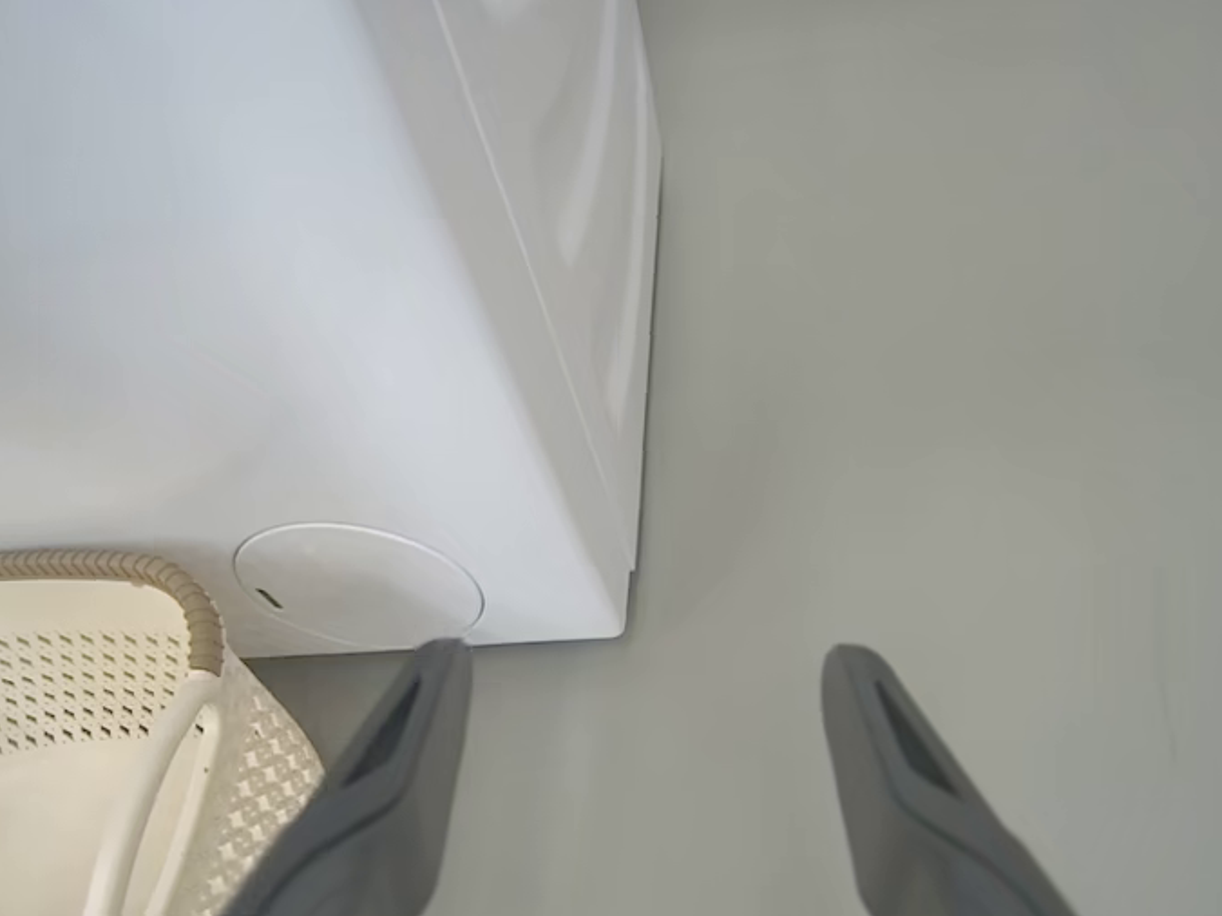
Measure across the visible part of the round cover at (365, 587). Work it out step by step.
Actual size ≈ 10.3 cm
Endpoints: (241, 587), (477, 587)
Apparent size = 477 - 241 = 236 px
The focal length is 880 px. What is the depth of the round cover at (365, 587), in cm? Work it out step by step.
Distance = focal length * actual size / apparent size = 880 * 10.3 / 236 = 38.4 cm
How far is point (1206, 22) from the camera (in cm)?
58.2
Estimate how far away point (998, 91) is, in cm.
59.0
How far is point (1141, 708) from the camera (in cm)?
35.1
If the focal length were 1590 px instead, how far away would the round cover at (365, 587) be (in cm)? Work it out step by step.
Distance = focal length * actual size / apparent size = 1590 * 10.3 / 236 = 69.4 cm
